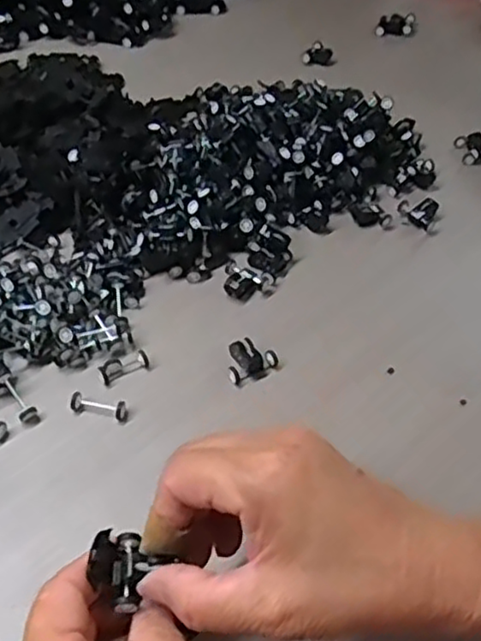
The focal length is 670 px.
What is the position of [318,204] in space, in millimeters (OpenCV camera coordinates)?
(60, -88, 522)

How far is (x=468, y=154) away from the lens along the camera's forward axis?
1.932ft

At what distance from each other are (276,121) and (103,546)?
365 mm

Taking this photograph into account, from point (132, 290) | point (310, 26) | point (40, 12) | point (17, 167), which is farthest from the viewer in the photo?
point (310, 26)

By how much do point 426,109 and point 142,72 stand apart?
0.273 m

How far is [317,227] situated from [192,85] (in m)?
0.222

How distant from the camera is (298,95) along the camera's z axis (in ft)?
1.891

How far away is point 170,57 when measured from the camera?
68.7 centimetres

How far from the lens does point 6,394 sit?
390mm

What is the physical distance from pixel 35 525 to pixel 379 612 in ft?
0.623

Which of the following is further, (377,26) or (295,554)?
(377,26)

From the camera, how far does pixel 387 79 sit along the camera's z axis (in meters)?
0.696

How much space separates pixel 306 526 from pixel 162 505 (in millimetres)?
62

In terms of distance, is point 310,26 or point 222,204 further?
point 310,26

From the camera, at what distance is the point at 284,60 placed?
0.696 m

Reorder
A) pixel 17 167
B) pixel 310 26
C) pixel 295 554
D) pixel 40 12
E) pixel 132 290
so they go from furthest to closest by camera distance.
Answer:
pixel 310 26
pixel 40 12
pixel 17 167
pixel 132 290
pixel 295 554

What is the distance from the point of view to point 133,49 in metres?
0.686

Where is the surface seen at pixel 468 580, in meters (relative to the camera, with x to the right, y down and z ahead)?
(0.083, 0.095, 0.240)

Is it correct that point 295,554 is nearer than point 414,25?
Yes

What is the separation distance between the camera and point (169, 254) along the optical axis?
0.459 meters

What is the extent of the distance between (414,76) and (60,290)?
0.454 meters

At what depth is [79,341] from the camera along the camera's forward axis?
1.353ft

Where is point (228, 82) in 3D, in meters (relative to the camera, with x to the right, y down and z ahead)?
(-0.011, -0.222, 0.647)
